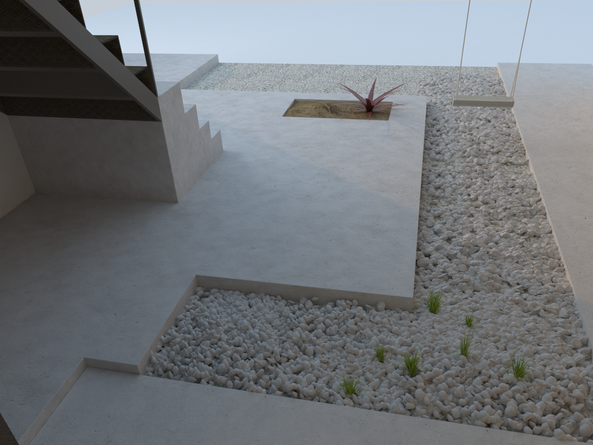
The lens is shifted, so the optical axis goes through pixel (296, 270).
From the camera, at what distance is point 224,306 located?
2748mm

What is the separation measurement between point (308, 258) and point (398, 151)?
5.46 feet

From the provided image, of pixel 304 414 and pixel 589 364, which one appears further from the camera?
pixel 589 364

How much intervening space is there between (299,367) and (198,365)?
1.53ft

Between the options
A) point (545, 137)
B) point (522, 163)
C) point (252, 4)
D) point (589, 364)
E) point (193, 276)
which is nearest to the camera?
point (589, 364)

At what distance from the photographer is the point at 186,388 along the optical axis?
2.27 meters

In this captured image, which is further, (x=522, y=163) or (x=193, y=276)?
(x=522, y=163)

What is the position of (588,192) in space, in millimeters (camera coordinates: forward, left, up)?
(3575, -2039, 547)

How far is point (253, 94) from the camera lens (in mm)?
5541

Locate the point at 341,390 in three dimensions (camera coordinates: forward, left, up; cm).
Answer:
(224, -20, -53)

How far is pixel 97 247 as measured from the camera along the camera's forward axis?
124 inches

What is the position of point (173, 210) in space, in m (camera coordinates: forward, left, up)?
(3.49, 0.84, 0.42)

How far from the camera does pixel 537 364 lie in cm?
233

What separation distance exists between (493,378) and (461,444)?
0.39 meters

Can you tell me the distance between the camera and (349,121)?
4740 millimetres

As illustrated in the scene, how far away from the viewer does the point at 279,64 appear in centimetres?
697

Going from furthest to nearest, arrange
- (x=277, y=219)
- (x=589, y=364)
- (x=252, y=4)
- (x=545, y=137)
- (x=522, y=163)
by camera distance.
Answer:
(x=252, y=4) → (x=545, y=137) → (x=522, y=163) → (x=277, y=219) → (x=589, y=364)

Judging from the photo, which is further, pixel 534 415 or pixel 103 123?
pixel 103 123

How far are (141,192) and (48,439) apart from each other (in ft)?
6.41

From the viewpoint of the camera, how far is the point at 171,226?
10.9 ft

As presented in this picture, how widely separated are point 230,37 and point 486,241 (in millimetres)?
10213

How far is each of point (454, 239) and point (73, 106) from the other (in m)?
2.58

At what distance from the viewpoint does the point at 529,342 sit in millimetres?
2438
